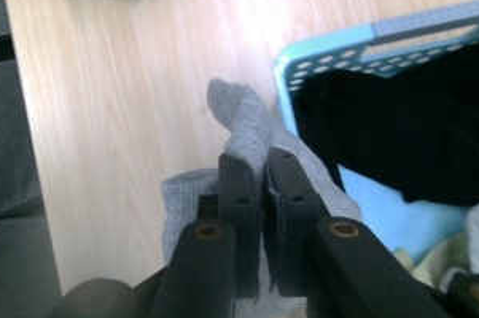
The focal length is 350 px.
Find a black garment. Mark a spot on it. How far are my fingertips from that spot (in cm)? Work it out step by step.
Where the fingertips would meet: pixel (251, 175), depth: about 11.2 cm
Black garment: pixel (414, 127), depth: about 27.2 cm
Forward = object depth - fingertip depth = 27.2 - 11.2 = 16.0 cm
Right of the fingertips: about 14.2 cm
Down from the fingertips: about -2.8 cm
Distance = sqrt(forward^2 + right^2 + down^2) = sqrt(16.0^2 + 14.2^2 + (-2.8)^2) = 21.6 cm
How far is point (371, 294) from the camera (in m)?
0.052
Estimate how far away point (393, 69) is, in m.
0.275
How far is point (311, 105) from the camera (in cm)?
25.2
